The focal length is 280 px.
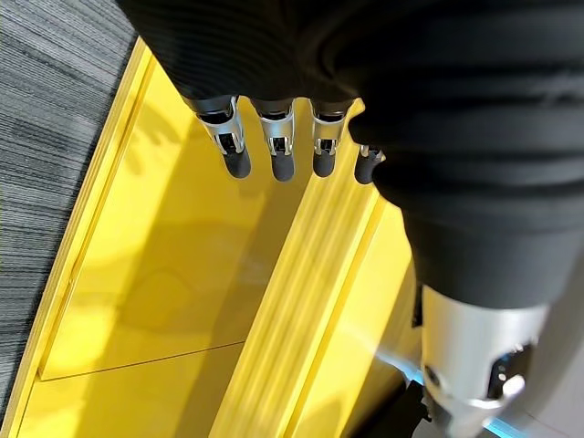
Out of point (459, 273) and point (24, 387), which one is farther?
point (24, 387)

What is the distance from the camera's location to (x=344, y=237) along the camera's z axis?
14.4 centimetres

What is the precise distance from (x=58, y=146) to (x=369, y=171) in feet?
1.70

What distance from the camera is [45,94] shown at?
420mm

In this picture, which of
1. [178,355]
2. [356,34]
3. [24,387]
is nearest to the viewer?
[356,34]

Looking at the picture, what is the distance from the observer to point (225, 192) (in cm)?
52.4

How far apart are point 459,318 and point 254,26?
79mm

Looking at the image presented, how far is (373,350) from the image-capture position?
20.8cm

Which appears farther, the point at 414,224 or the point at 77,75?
the point at 77,75

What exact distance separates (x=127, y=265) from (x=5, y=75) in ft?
1.01

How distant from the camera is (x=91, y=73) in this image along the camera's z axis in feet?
1.50

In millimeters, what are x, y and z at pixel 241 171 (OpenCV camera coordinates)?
(-31, -35, 153)

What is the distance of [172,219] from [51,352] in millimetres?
230

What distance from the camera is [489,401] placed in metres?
0.07

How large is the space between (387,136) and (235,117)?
0.280ft

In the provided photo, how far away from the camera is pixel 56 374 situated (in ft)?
1.23

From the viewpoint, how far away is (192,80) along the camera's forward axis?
8.4 centimetres

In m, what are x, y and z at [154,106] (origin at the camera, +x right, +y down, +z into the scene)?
(-0.206, -0.185, 0.411)

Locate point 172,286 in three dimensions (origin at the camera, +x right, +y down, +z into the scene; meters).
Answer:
(-0.212, 0.085, 0.481)

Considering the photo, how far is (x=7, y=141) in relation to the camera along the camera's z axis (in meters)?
0.40

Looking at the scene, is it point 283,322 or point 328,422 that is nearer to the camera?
point 283,322

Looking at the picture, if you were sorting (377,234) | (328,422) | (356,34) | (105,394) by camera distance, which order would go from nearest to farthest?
(356,34)
(377,234)
(328,422)
(105,394)
